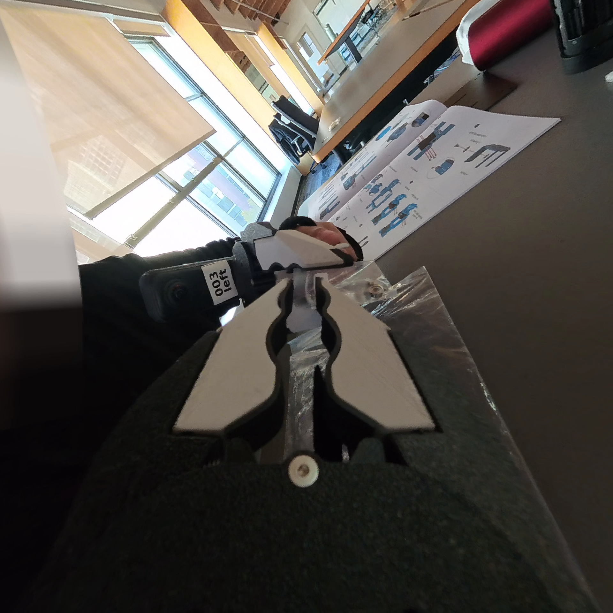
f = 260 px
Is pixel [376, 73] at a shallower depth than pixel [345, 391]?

no

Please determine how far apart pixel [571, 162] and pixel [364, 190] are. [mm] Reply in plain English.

274 millimetres or so.

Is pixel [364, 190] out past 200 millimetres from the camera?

yes

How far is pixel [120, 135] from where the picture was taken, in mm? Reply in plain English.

Looks like 2084 millimetres.

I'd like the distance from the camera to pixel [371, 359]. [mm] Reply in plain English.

Around 83 millimetres.

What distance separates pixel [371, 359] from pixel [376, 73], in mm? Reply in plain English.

That's roughly 1381 millimetres.

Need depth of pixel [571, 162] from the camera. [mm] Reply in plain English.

Somewhere near 196 millimetres.

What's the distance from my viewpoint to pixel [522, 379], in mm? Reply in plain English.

Around 142 millimetres.

